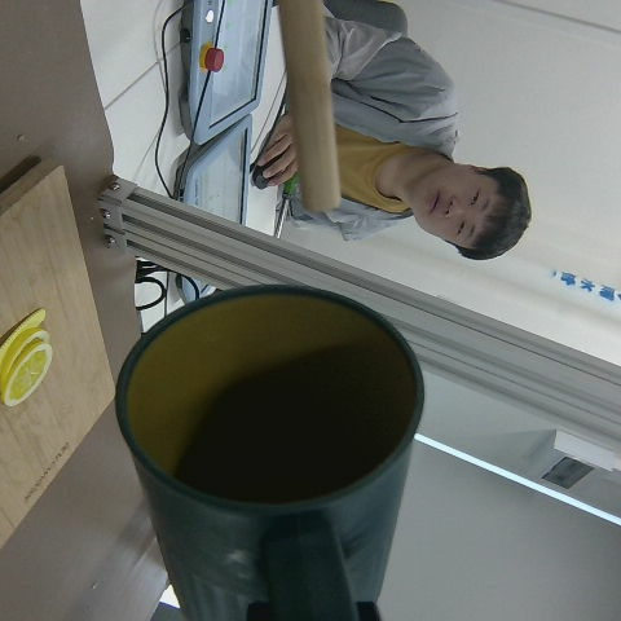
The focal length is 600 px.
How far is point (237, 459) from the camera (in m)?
0.217
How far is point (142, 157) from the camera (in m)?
0.791
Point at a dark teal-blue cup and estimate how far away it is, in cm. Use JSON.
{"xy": [271, 401], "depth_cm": 20.7}
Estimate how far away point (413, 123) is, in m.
1.360
